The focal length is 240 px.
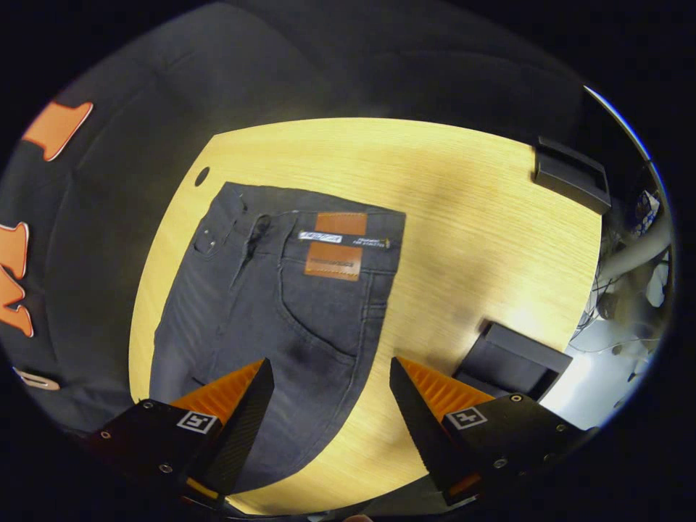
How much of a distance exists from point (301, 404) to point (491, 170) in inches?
11.19

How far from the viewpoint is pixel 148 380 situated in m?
0.342

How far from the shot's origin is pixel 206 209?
0.341m

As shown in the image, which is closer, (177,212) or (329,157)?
(329,157)

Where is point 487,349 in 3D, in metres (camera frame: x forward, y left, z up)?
(0.123, -0.095, -0.065)

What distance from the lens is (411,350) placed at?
0.496 feet

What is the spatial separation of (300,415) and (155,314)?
424mm

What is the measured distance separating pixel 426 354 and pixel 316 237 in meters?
0.144

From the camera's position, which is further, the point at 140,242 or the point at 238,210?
the point at 140,242

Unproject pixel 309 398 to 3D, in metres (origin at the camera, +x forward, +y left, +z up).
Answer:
(0.166, 0.030, -0.135)

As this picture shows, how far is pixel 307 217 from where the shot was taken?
0.218 metres

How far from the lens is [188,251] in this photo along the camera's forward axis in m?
0.329

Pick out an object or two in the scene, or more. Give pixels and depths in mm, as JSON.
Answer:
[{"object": "pale wood desk", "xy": [475, 217], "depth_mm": 155}]

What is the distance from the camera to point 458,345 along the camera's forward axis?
0.138 metres

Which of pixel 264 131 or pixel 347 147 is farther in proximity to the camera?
pixel 264 131

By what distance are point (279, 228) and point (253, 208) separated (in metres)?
0.068

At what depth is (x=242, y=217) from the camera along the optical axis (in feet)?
0.889

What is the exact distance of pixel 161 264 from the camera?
1.295ft
